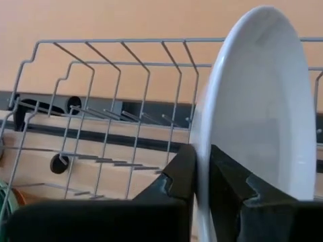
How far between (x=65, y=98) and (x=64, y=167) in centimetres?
15.7

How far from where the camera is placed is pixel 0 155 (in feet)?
1.825

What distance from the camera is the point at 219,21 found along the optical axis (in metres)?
0.450

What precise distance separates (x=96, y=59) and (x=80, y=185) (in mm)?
284

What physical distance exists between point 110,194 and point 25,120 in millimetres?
288

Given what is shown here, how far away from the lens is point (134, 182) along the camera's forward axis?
43.9cm

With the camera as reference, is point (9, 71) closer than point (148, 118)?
No

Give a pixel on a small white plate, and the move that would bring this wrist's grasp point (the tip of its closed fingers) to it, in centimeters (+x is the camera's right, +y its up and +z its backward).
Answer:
(267, 115), offset (6.9, 2.4, -7.0)

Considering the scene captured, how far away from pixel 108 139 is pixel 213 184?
404mm

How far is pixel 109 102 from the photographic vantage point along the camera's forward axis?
496 millimetres

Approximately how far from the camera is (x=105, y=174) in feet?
1.518

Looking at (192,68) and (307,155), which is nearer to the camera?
(307,155)

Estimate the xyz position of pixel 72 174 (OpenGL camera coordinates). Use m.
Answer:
(-0.190, -0.116, -0.488)

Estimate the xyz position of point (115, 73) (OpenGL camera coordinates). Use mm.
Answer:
(-103, 108, -506)

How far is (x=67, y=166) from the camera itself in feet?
1.624

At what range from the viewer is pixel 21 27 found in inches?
25.08

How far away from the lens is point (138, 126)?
45.2 cm
